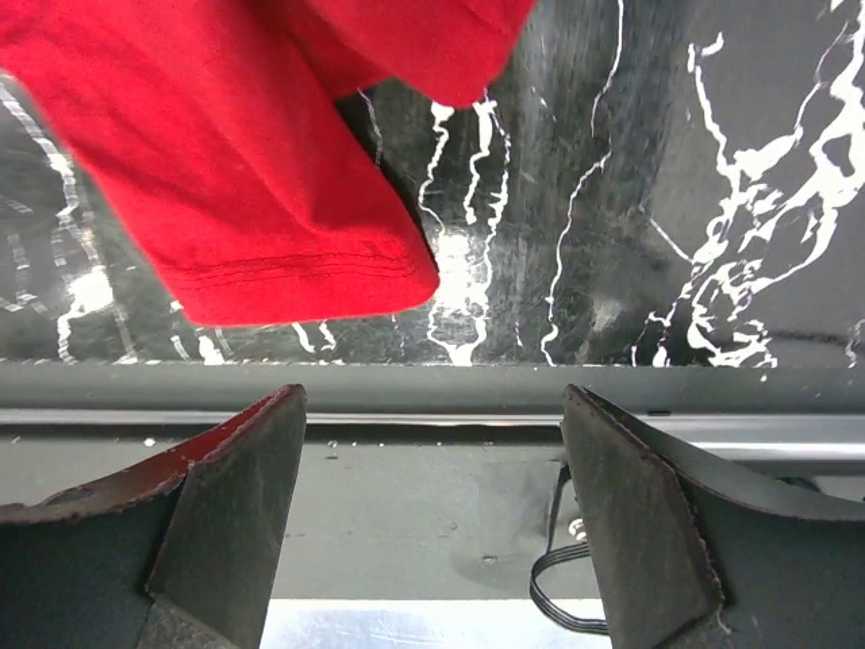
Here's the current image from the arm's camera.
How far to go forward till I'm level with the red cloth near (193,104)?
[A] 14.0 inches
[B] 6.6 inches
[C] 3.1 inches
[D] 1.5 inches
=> C
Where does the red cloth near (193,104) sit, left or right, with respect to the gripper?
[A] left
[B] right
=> A
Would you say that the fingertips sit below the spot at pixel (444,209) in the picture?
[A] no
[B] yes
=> B
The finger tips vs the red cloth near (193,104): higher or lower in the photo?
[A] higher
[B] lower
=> B
